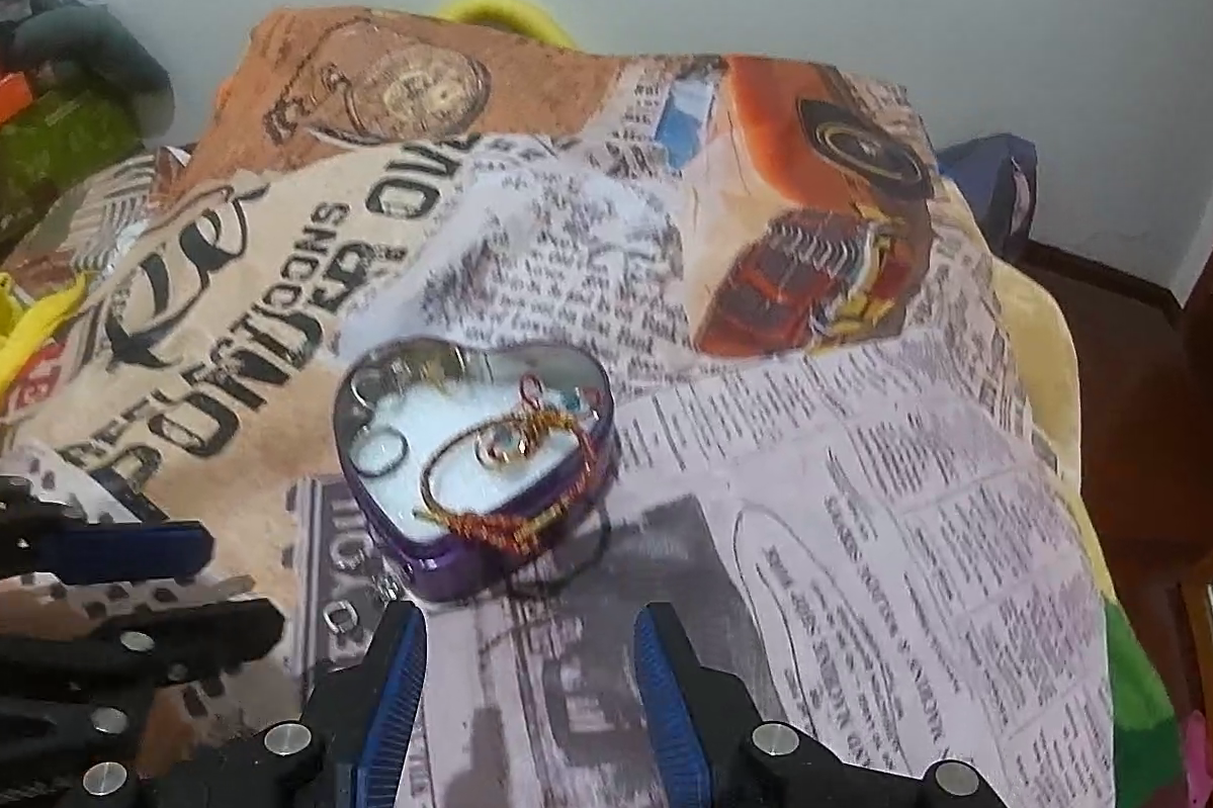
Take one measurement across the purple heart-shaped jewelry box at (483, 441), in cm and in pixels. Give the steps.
Physical size ≈ 9.6 cm
Edge pixels: (357, 504), (608, 381)
Apparent size = √((608 − 357)² + (504 − 381)²) = 280 px
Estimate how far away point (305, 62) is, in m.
0.509
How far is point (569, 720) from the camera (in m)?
0.164
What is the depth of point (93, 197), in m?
0.849
